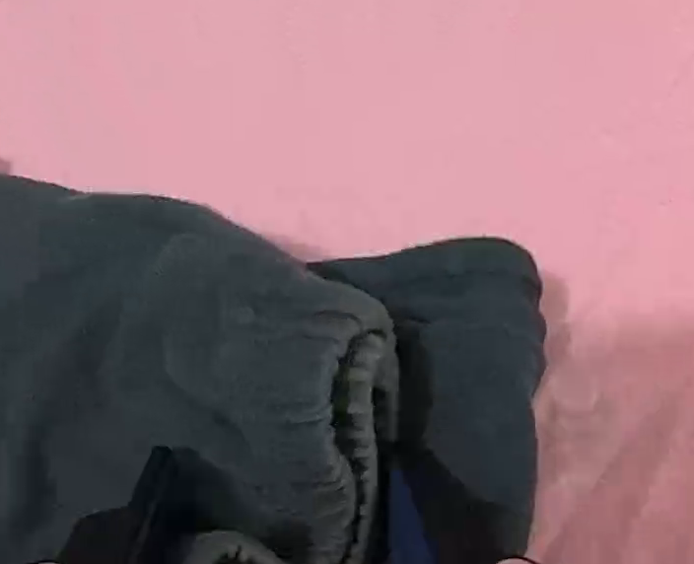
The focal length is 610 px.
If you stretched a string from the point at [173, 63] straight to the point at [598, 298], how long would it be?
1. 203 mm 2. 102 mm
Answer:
1
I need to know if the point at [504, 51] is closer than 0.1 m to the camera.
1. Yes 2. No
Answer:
2
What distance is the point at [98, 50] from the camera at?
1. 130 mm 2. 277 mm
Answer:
2
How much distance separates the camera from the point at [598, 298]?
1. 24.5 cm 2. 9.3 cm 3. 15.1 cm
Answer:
3
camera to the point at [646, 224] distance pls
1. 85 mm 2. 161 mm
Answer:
2
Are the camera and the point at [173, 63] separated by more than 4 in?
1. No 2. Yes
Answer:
2
